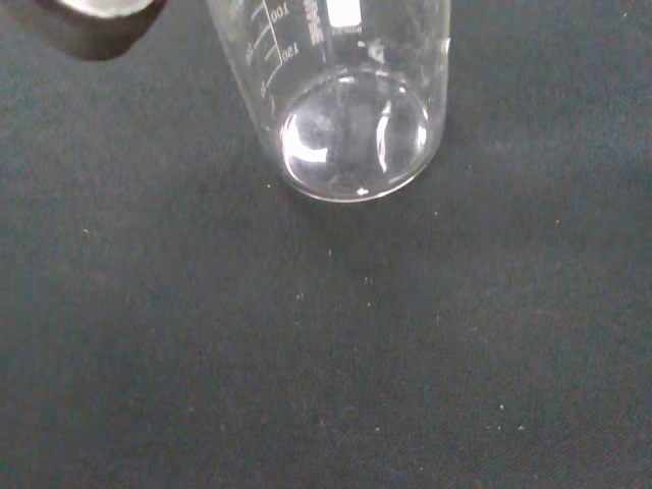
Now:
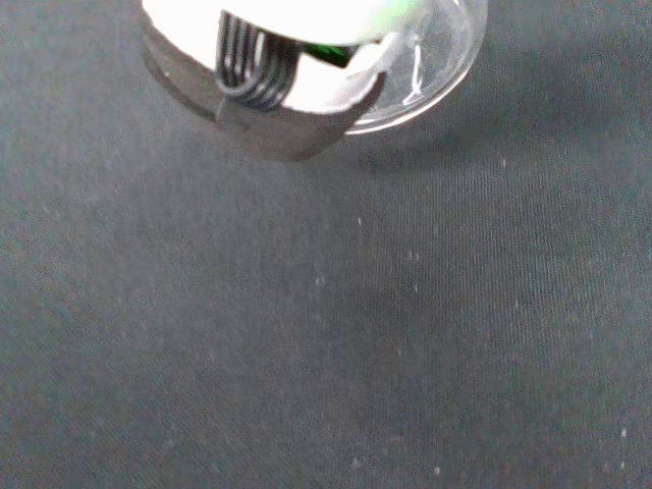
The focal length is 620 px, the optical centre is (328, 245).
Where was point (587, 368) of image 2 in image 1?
[481, 363]
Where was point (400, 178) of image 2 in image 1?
[359, 217]
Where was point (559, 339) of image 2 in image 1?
[465, 343]
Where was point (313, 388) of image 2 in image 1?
[290, 374]
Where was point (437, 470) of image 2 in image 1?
[375, 432]
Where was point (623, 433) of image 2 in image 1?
[501, 409]
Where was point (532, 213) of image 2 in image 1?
[453, 249]
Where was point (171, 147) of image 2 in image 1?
[182, 181]
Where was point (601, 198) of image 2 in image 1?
[503, 240]
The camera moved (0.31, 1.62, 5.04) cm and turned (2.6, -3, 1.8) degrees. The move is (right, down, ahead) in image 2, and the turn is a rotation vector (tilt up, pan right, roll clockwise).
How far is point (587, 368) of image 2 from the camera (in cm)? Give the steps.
Match in image 1: (481, 363)
Lens distortion: small
Corrected for the turn = (481, 363) rotated by (-2.6, 3, -1.8) degrees = (522, 389)
Parallax in x = 522 - 587 = -65 px
Pixels from centre = 522 - 328 = 194 px
Depth = (focal length * move right - pixels from centre * move ahead) / parallax = (620 * 0.31 - 194 * 5.04) / (-65) = (192.2 - 977.76) / (-65) = -785.56 / (-65) = 12.1 cm
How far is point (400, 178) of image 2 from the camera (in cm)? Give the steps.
Match in image 1: (359, 217)
Lens distortion: small
Corrected for the turn = (359, 217) rotated by (-2.6, 3, -1.8) degrees = (391, 244)
Parallax in y = 244 - 178 = 66 px
Pixels from centre = 244 - 245 = -1 px
Depth = (focal length * move down - pixels from centre * move ahead) / parallax = (620 * 1.62 - (-1) * 5.04) / 66 = (1004.4 - (-5.04)) / 66 = 1009.44 / 66 = 15.3 cm
